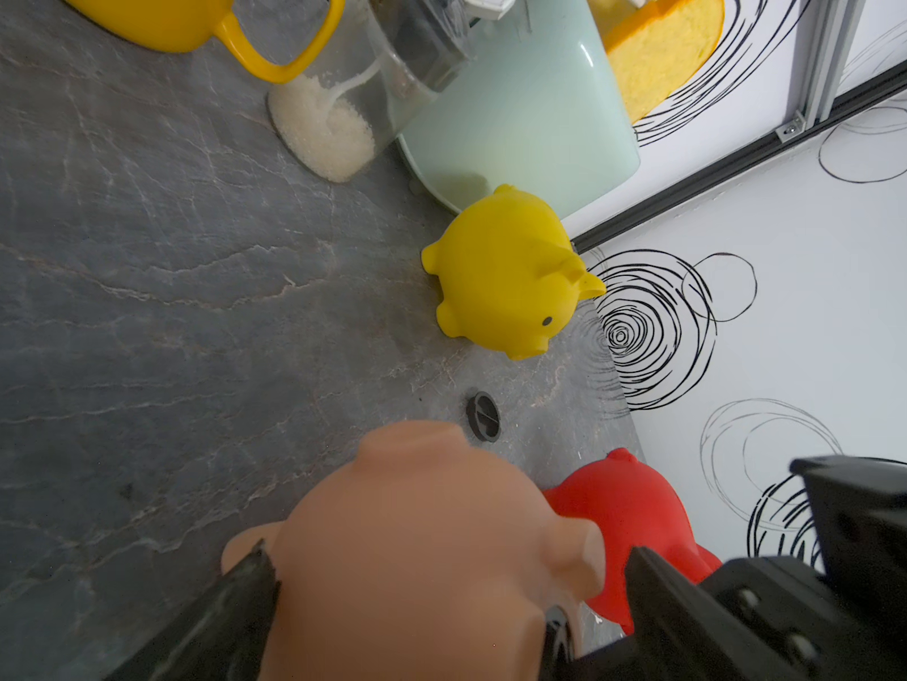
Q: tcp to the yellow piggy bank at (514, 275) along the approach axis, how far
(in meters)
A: 0.183
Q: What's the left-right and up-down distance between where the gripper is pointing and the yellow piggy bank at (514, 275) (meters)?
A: right by 0.044; up by 0.011
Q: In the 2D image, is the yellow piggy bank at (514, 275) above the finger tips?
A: yes
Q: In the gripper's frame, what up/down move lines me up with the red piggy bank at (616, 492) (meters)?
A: down by 0.138
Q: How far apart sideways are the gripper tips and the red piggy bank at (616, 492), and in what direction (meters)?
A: right by 0.128
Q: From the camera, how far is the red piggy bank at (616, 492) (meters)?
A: 0.291
